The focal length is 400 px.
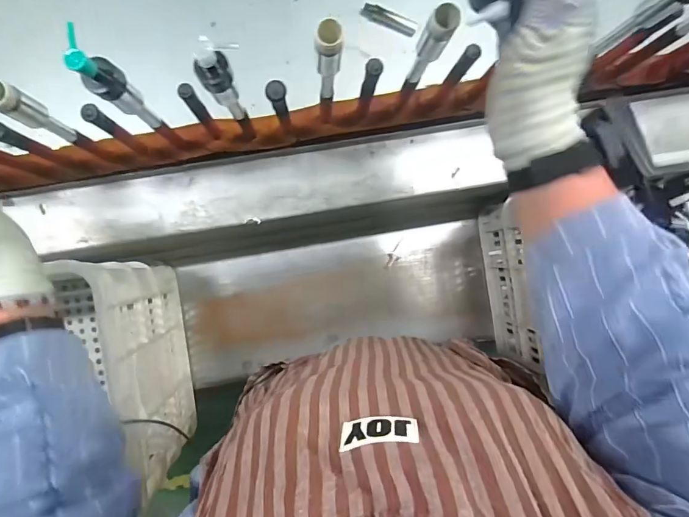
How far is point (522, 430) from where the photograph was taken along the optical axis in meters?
0.260

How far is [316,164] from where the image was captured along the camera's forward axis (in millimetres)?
598

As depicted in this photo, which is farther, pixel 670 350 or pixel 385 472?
pixel 670 350

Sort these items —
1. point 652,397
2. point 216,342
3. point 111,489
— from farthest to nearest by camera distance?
point 216,342
point 111,489
point 652,397

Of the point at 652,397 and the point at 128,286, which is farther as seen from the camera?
the point at 128,286

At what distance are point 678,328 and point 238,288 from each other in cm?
64.8

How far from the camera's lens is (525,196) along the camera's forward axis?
35.1cm

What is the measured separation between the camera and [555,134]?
12.28 inches

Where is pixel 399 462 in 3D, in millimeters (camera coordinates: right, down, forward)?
(30, 113, 222)

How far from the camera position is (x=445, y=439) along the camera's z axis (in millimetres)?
244

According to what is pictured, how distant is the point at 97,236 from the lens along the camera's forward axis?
55.0 cm

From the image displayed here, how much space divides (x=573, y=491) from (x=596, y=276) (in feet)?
0.524

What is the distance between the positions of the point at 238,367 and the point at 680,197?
31.39 inches

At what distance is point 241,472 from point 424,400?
133 mm

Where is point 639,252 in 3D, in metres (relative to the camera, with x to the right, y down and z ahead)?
(0.213, -0.004, 0.308)

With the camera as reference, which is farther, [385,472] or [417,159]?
[417,159]

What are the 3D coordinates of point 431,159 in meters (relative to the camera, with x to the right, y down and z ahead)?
(0.126, -0.147, 0.609)

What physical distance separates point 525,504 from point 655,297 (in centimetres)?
18.8

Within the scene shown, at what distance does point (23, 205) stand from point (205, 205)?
26.0cm

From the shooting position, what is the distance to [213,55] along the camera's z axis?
1.060ft

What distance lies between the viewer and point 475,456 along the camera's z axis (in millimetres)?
228

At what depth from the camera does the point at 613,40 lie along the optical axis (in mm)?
462

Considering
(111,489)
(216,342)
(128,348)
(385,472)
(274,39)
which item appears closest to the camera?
(385,472)
